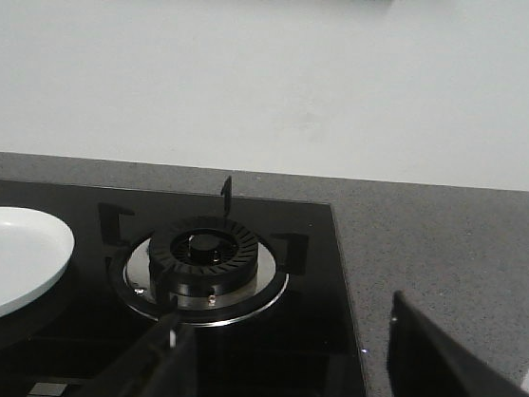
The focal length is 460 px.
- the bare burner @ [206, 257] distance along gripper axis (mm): 318
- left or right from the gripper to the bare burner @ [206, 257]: left
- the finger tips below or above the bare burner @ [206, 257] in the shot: below
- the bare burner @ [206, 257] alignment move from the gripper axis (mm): left by 76, then down by 127
